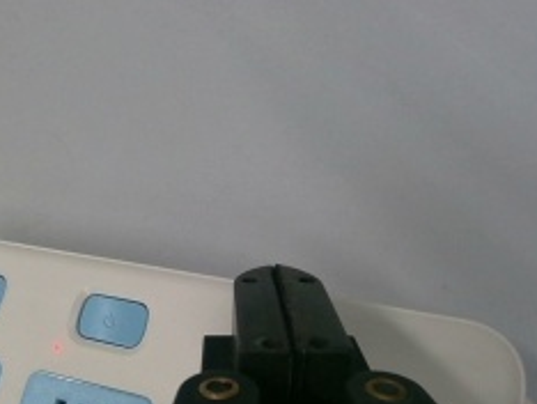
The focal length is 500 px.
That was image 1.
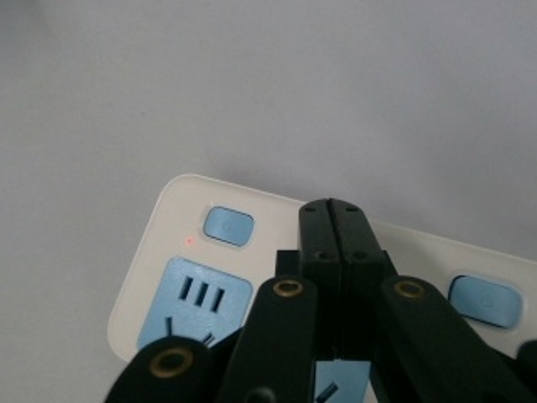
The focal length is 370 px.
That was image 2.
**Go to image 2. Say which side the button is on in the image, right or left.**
Right

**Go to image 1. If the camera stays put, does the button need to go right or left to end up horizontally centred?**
Right

